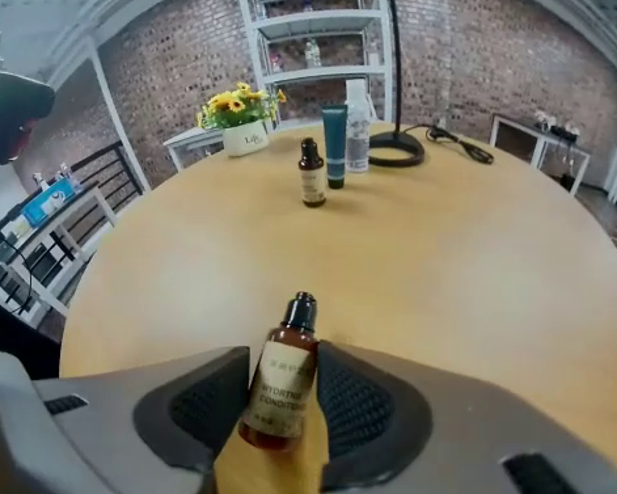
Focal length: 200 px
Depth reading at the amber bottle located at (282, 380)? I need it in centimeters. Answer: The camera is 9.0 cm from the amber bottle located at (282, 380).
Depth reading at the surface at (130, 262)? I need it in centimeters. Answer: The camera is 21.0 cm from the surface at (130, 262).
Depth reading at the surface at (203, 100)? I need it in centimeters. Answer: The camera is 176.7 cm from the surface at (203, 100).
